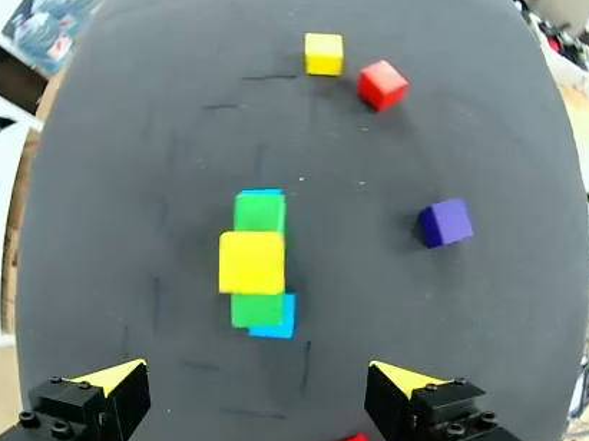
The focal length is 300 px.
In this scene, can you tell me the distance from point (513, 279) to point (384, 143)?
17.2 cm

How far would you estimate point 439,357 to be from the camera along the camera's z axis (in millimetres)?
212

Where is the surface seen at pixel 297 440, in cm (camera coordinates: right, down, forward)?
(0.8, 18.1, 20.3)

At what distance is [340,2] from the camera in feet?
0.964

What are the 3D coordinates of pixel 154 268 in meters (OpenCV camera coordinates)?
(-0.121, 0.040, 0.239)

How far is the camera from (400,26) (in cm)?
28.2

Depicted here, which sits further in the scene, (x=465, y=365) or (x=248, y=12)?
(x=248, y=12)

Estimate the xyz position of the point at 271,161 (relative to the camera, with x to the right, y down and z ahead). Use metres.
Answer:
(-0.019, -0.051, 0.253)

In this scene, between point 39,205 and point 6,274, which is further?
point 6,274

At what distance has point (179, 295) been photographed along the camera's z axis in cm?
23.3

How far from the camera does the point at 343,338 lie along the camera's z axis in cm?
22.0

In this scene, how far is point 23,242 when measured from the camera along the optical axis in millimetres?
251

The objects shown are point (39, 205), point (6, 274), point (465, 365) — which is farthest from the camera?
point (6, 274)

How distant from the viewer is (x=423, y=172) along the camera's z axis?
0.803 feet

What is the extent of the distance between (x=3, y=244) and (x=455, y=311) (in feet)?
5.319

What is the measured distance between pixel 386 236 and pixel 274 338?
0.120m

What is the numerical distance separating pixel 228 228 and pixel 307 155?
0.295ft

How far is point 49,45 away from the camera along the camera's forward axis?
1.013 meters

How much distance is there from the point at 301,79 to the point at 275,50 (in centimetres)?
4.9

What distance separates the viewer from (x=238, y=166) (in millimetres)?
253

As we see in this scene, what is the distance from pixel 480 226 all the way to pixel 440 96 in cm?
13.2

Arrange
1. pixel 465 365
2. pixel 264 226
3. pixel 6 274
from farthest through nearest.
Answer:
1. pixel 6 274
2. pixel 465 365
3. pixel 264 226
